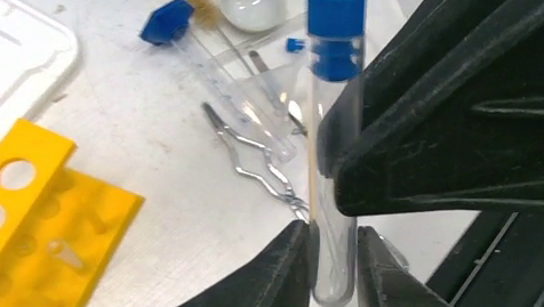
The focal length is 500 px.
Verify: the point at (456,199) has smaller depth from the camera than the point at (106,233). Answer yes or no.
yes

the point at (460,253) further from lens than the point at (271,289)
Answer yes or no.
yes

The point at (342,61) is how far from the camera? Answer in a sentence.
The depth is 10.9 centimeters.

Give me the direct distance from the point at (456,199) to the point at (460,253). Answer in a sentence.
They're about 37.7 centimeters apart.

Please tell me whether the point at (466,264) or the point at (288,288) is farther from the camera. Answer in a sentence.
That's the point at (466,264).

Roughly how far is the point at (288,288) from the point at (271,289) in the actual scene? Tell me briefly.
~0.8 centimeters

